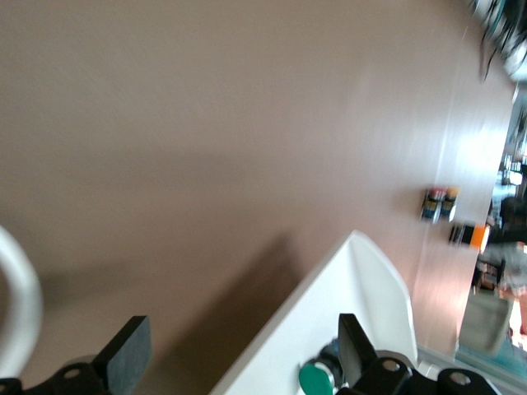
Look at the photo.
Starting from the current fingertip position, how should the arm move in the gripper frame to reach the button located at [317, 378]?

You'd move 6.3 cm right, 13.4 cm down and 15.1 cm forward.

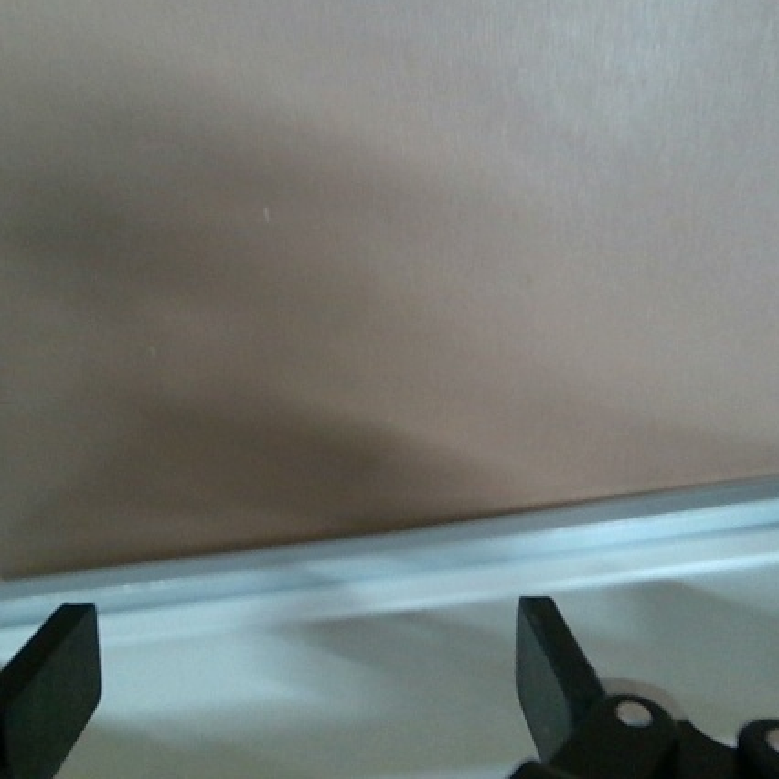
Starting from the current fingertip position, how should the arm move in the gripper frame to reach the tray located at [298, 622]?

You'd move 0.5 cm left, 1.1 cm down and 1.9 cm forward.

